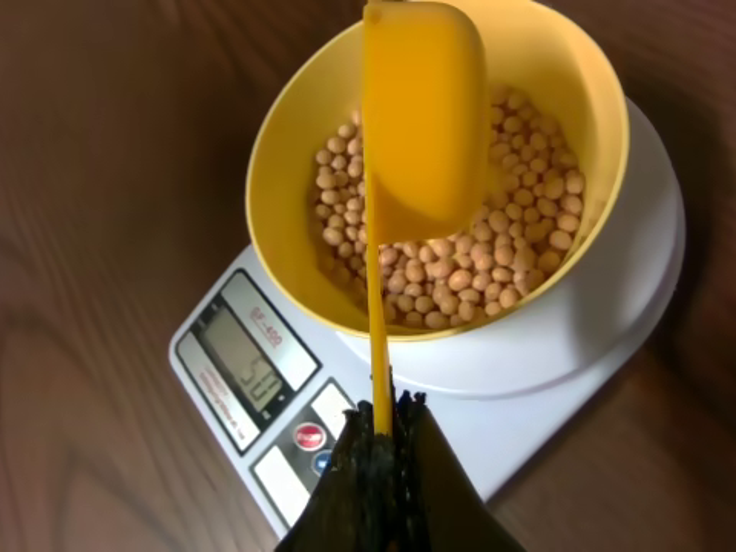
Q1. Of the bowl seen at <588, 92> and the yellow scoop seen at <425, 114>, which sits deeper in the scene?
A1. the bowl

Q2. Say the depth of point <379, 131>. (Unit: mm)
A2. 123 mm

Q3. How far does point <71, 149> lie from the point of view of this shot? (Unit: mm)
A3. 351 mm

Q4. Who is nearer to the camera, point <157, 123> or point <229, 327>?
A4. point <229, 327>

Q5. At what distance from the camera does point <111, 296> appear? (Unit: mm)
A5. 294 mm

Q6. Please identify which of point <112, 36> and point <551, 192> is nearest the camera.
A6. point <551, 192>

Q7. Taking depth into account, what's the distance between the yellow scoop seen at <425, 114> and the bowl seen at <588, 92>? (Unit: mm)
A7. 60 mm

